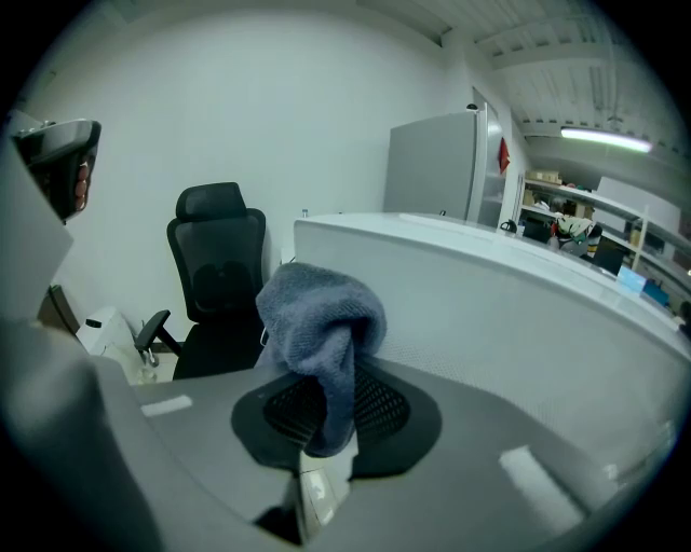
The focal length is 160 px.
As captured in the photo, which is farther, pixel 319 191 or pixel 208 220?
pixel 319 191

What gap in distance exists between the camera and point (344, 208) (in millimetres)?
980

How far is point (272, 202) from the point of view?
82.1 centimetres

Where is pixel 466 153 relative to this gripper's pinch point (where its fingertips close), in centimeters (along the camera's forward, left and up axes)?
(37.1, -50.4, 54.4)

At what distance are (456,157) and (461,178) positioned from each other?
0.314 ft

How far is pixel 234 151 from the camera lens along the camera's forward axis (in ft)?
2.083

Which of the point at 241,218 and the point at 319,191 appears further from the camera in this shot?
the point at 319,191

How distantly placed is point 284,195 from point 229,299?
2.136 ft

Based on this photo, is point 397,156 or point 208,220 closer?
point 208,220

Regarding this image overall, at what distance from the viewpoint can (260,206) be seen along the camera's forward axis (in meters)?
0.806

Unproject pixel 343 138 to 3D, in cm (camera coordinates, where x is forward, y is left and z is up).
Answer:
(79.4, 0.4, 79.7)

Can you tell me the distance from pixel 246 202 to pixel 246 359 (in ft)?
2.583

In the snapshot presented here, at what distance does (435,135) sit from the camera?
557 mm

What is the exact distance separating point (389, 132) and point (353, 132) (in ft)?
0.856

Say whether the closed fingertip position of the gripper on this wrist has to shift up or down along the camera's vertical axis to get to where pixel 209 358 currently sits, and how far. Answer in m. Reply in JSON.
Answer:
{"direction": "down", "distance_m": 0.314}

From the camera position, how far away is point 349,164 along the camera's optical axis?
871 mm

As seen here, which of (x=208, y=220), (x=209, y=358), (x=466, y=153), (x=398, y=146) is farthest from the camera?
(x=398, y=146)

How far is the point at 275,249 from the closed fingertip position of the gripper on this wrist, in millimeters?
947

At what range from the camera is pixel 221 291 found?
0.756 m

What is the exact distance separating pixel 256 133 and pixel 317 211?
56.4 cm

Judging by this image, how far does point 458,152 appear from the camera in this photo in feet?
1.660

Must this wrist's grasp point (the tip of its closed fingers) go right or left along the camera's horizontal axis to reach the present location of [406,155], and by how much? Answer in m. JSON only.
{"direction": "right", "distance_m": 0.335}

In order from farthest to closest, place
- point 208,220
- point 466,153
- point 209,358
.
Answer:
point 208,220 > point 209,358 > point 466,153

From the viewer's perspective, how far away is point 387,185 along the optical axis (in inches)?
35.17

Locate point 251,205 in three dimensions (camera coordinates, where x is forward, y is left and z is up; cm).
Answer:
(78.5, 51.3, 37.8)

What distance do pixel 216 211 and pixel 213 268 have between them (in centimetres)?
29.1

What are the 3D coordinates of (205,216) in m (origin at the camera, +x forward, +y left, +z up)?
(0.635, 0.684, 0.287)
